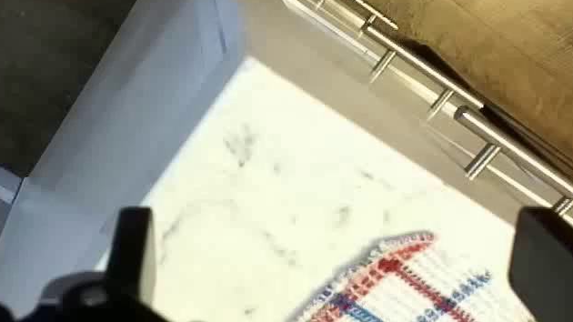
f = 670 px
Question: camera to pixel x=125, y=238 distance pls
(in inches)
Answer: Looks like 5.3 inches.

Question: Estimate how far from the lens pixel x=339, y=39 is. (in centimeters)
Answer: Somewhere near 70.3 centimeters.

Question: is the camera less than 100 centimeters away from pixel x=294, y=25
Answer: yes

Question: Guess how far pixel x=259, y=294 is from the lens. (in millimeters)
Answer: I'd say 318 millimeters.

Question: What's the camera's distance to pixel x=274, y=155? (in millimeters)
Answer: Estimated at 287 millimeters.

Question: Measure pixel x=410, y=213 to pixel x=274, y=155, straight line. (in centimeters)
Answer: About 7.0 centimeters apart.

